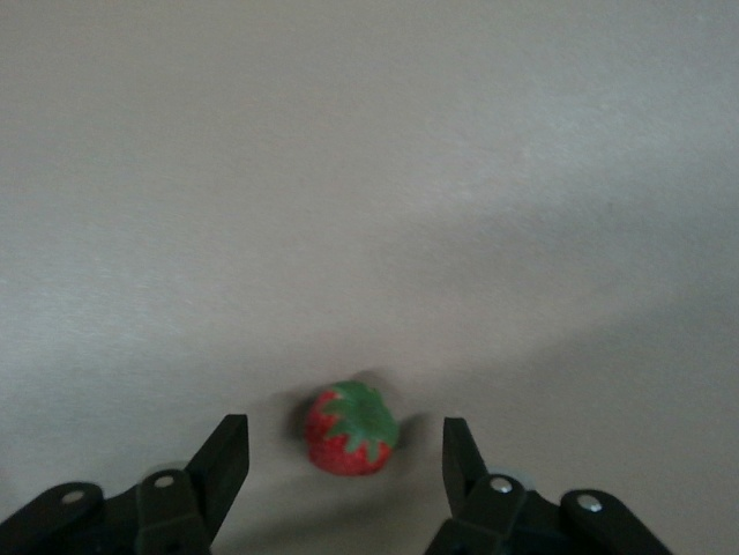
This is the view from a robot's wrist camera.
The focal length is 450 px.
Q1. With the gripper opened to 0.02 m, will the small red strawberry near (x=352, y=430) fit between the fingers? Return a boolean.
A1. False

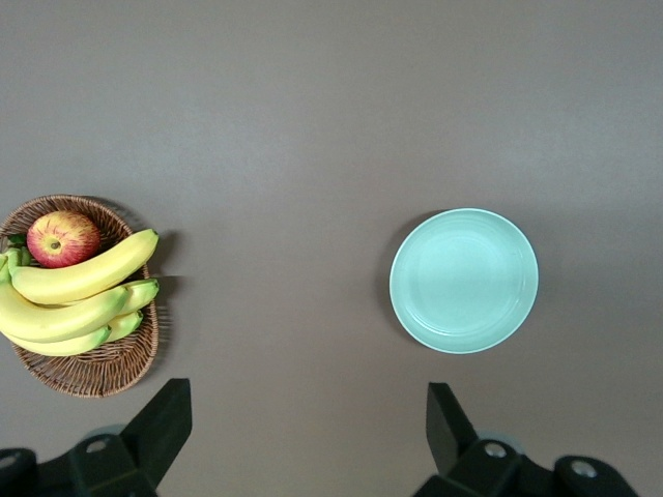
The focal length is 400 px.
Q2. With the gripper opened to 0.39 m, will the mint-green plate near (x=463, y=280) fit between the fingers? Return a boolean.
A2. True

